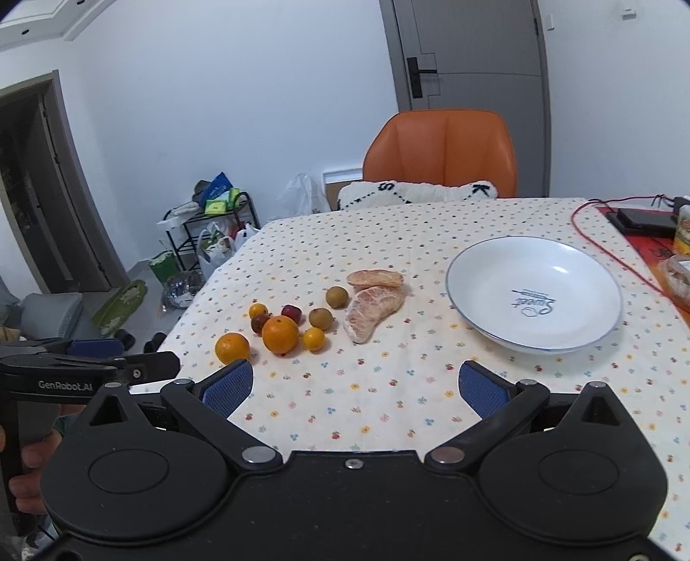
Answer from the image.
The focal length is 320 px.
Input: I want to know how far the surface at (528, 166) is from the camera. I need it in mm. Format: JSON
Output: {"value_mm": 1605}
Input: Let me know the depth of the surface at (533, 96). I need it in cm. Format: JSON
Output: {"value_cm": 136.4}
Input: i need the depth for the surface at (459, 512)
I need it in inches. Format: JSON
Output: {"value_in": 1.6}
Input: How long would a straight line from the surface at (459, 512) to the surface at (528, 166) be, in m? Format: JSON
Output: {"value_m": 2.001}
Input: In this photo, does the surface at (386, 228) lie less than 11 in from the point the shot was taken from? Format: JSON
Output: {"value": false}
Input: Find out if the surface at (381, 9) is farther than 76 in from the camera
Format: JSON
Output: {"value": false}
